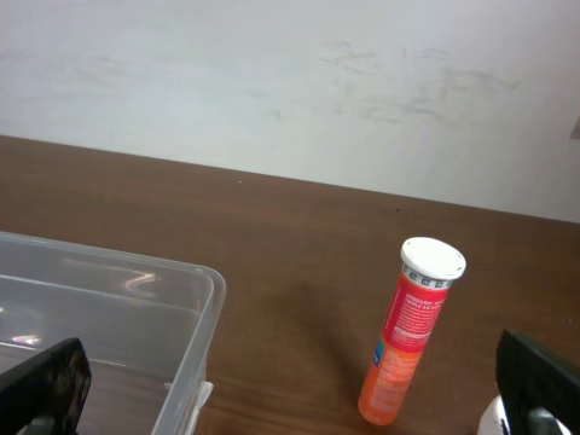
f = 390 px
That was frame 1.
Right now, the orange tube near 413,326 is 14.5 cm from the gripper tips.
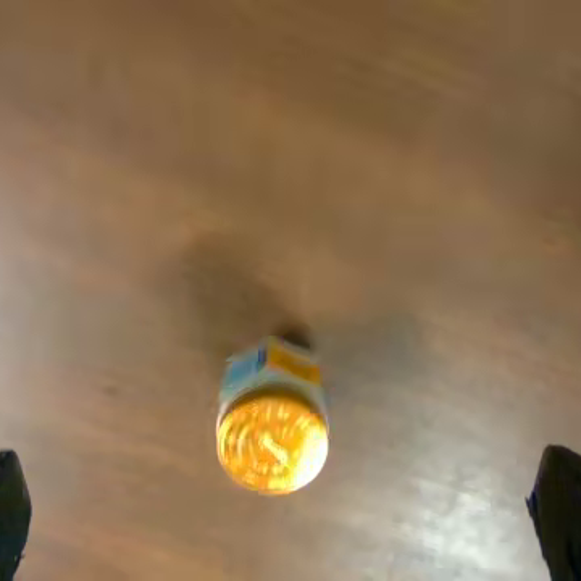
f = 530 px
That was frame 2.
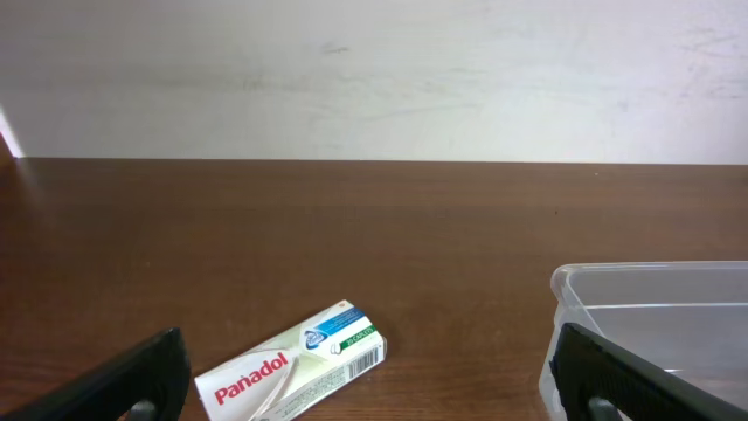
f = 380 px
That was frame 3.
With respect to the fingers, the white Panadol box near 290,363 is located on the left.
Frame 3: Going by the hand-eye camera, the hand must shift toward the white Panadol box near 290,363 down.
